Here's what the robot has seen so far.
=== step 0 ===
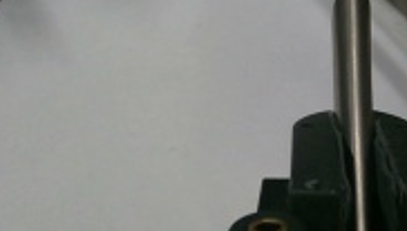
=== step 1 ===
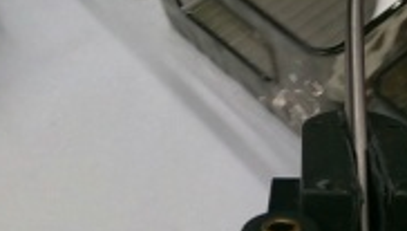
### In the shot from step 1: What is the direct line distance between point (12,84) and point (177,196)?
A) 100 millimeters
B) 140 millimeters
B

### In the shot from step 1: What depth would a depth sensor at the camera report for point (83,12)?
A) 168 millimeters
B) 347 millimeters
B

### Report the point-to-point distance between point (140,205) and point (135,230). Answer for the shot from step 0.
11 millimeters.

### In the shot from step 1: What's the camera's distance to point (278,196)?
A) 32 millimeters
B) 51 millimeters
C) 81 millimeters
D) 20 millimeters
C

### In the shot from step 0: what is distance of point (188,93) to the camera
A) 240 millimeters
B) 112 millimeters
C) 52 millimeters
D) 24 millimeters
A

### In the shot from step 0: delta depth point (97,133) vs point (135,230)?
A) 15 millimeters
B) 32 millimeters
B

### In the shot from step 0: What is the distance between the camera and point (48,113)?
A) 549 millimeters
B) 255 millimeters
B

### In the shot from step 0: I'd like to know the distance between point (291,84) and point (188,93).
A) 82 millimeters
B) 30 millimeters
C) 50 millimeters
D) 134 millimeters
C

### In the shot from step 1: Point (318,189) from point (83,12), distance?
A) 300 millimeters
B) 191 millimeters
A

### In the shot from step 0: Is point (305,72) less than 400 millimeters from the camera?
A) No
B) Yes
B

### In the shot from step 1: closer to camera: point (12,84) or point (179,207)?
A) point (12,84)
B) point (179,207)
B

